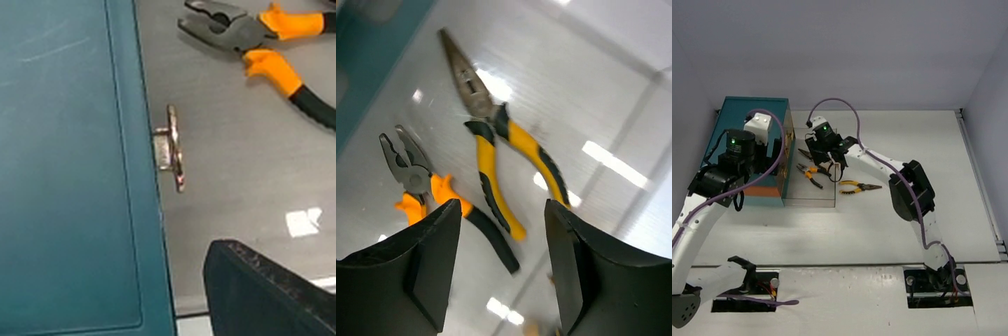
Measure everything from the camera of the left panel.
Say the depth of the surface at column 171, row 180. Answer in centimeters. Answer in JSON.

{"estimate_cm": 42.8}

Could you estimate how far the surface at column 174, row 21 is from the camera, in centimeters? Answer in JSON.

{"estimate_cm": 44.2}

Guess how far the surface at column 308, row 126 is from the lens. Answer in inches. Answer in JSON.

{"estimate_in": 17.0}

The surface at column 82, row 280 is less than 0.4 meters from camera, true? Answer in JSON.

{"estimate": true}

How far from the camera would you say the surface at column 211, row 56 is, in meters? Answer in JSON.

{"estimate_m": 0.438}

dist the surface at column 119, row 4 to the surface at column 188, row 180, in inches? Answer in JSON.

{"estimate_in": 9.2}

